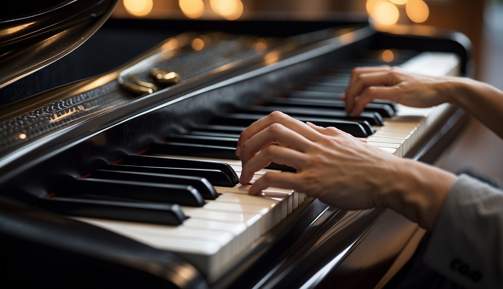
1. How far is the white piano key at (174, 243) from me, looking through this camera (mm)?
roughly 417 millimetres
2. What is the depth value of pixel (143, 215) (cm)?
roughly 45 centimetres
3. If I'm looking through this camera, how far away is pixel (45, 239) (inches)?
roughly 16 inches
